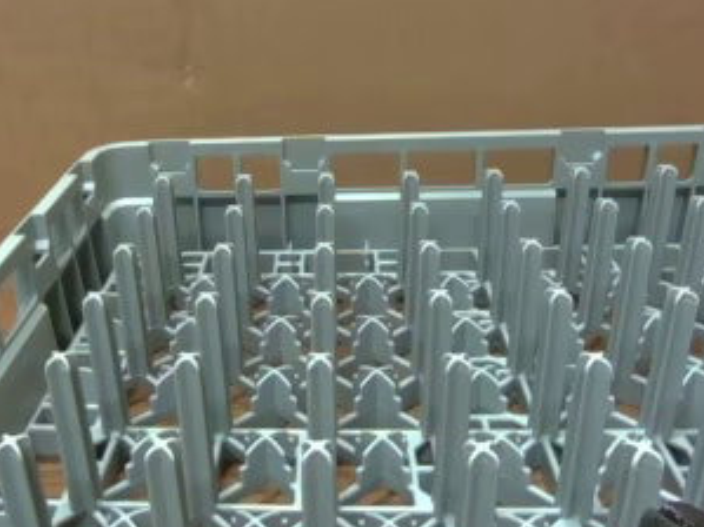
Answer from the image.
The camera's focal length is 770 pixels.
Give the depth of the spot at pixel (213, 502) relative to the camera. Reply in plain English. Somewhere near 32.7 cm.
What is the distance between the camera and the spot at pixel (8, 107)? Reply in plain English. 58.8 cm, roughly.
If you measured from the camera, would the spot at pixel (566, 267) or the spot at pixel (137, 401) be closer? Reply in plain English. The spot at pixel (137, 401).
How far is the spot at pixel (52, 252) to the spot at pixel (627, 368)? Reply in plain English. Approximately 32.5 cm.
